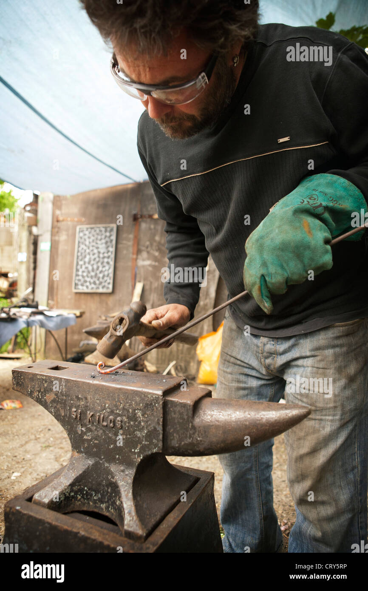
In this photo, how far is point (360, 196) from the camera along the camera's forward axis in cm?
99

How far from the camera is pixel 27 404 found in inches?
156

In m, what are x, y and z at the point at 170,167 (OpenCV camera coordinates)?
(-0.05, -0.52, 1.42)

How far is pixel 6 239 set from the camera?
10.6 meters

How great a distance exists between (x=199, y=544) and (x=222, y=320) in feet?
12.9

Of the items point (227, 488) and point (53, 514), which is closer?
point (53, 514)

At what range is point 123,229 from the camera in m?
5.61

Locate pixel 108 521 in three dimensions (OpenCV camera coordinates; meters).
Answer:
(-0.23, 0.70, 1.09)

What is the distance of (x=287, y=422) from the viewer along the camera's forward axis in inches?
33.6

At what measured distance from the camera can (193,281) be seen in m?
1.62

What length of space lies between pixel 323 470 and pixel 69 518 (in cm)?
80

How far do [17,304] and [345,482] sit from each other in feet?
16.0

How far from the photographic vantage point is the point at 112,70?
110 cm

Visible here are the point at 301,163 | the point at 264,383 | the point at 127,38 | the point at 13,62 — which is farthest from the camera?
the point at 13,62

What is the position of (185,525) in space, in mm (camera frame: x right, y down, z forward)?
(5, 637, 977)

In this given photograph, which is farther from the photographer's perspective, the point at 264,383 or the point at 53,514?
the point at 264,383

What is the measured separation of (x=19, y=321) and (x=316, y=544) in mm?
3828

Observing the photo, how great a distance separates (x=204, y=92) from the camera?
1.06 metres

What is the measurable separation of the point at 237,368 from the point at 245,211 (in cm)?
64

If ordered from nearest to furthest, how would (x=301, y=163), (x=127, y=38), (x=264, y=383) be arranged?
(x=127, y=38) → (x=301, y=163) → (x=264, y=383)

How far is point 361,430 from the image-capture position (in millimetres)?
1207

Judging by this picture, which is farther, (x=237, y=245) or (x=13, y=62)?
(x=13, y=62)

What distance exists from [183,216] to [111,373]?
2.81 ft
